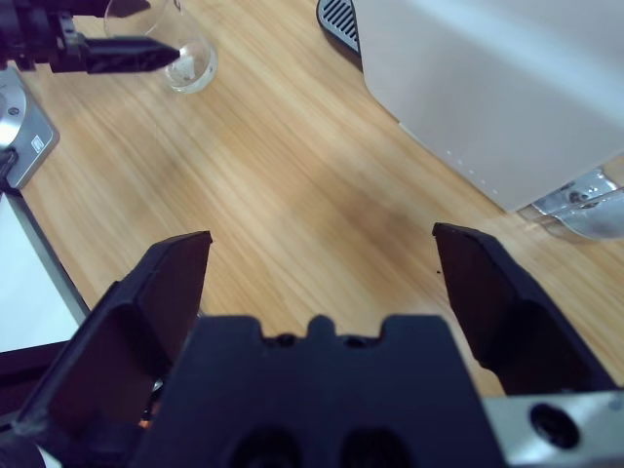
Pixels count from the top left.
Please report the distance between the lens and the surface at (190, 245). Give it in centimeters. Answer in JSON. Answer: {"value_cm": 10.0}
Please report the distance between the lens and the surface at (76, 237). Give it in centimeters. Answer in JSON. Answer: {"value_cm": 34.7}
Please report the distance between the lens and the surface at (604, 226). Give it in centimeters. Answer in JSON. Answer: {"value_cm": 18.8}
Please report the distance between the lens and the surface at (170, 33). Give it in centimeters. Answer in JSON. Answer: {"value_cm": 26.2}
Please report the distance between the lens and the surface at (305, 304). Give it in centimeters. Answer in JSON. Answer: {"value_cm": 27.4}
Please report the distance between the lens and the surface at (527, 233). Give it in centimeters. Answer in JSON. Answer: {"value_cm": 23.8}
